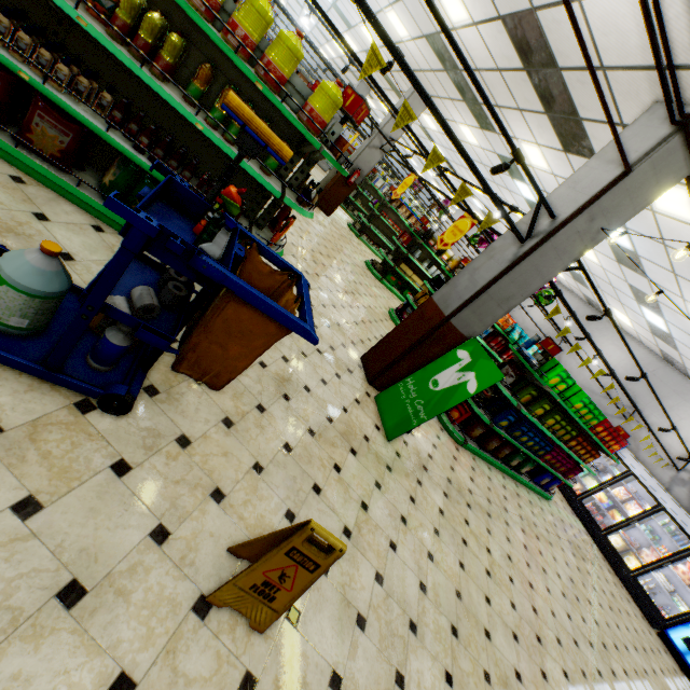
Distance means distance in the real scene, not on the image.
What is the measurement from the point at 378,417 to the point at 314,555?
3.18 m

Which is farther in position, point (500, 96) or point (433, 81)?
point (433, 81)

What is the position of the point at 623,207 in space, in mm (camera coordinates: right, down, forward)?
(3405, -1679, 4215)

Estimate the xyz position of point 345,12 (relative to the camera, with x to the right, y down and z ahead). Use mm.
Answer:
(18, -11411, 11836)

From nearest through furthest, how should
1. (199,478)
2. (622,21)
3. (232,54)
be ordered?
(199,478)
(232,54)
(622,21)

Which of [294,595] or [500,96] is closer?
[294,595]

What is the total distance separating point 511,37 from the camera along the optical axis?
547 centimetres

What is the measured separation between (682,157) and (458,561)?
529 centimetres

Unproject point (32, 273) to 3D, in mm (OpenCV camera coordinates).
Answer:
(-1622, -373, 1793)

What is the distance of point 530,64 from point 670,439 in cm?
1104

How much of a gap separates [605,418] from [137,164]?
8.86 metres

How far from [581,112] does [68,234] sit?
23.3ft

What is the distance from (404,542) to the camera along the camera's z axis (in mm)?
3471

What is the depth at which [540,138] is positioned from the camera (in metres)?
7.14

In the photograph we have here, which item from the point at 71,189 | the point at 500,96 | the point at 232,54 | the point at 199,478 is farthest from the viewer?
the point at 500,96

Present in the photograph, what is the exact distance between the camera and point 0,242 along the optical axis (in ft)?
7.85

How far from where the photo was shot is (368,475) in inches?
148

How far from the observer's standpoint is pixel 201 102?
3357mm

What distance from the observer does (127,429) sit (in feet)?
7.15

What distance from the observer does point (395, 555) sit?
10.6 feet

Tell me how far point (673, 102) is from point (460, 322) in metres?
3.38

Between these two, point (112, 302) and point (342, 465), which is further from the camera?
point (342, 465)

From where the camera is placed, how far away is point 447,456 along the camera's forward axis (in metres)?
5.88
